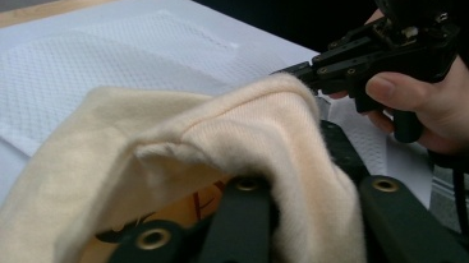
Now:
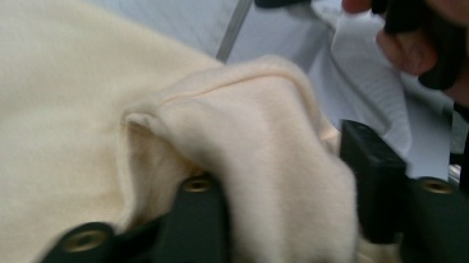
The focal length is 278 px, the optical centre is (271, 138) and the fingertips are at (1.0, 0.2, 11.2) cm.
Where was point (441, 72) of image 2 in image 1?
[407, 131]
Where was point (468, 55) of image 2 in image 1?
[420, 122]
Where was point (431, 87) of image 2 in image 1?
[403, 141]
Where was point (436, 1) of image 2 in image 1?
[375, 99]
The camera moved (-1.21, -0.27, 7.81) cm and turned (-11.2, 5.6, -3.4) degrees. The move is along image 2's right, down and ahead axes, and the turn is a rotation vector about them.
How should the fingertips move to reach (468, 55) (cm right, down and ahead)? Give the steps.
In image 1: (420, 122)
Lens distortion: small
With the camera's turn undone = (420, 122) rotated by (11.2, -5.6, 3.4) degrees = (392, 76)
Disparity in x = 392 − 468 = -76 px
Pixels from centre = 392 − 271 = 121 px
Depth = (focal length × move right − pixels from centre × move ahead) / disparity = (278 × (-1.21) − 121 × 7.81) / (-76) = (-336.38 − 945.01) / (-76) = -1281.39 / (-76) = 16.9 cm
Right of the camera = (x − centre x) × depth / focal length = (468 − 271) × 16.9 / 278 = 12.0 cm
Down from the camera = (y − centre y) × depth / focal length = (55 − 138) × 16.9 / 278 = -5.0 cm
From the fingertips = (right, down, depth) − fingertips = (12.0, -5.0, 16.9) − (1.0, 0.2, 11.2) = (11.0, -5.2, 5.7) cm
Is that point where the fingertips would close? no
